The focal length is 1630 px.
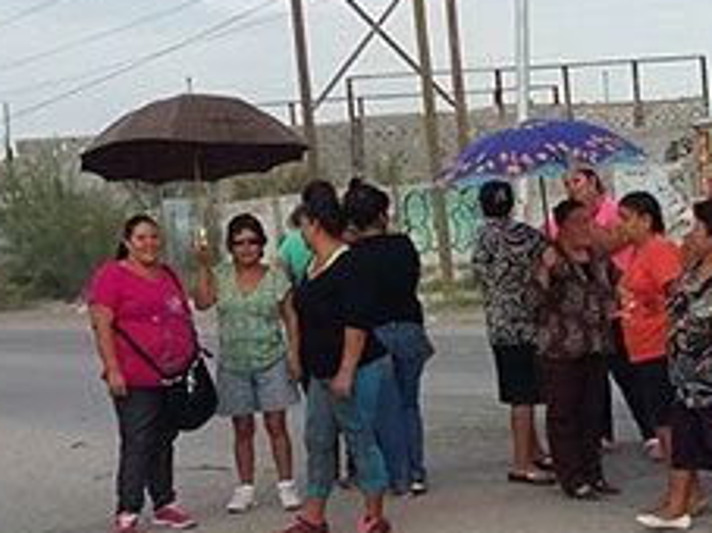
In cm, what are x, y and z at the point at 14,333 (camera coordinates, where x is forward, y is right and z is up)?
(2839, -595, -117)

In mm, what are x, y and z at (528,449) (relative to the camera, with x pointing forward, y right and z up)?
(9299, 985, -1047)

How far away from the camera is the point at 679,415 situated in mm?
7585

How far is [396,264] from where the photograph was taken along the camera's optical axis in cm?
811

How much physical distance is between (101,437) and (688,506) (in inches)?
246

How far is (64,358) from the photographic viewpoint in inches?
831

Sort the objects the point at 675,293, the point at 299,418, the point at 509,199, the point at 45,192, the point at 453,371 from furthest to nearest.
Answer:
the point at 45,192
the point at 453,371
the point at 299,418
the point at 509,199
the point at 675,293

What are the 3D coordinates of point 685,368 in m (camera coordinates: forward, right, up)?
(7.53, 1.52, -0.47)

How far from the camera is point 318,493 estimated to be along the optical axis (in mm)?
8122

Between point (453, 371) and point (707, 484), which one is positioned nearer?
point (707, 484)

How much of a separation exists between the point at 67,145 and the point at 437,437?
47609mm

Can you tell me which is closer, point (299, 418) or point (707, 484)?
point (707, 484)

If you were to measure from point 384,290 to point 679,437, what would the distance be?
157 cm

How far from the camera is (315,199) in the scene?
26.4 ft

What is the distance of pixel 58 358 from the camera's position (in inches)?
836

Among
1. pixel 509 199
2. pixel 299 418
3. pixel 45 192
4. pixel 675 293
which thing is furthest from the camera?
pixel 45 192

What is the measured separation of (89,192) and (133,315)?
33.2 m

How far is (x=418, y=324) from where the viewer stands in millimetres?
8653

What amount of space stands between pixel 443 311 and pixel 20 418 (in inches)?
415

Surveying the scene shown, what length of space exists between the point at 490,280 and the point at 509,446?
5.89 feet

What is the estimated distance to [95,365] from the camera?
19.4 meters

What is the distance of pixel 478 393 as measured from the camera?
13444mm

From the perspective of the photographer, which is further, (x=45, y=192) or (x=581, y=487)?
(x=45, y=192)
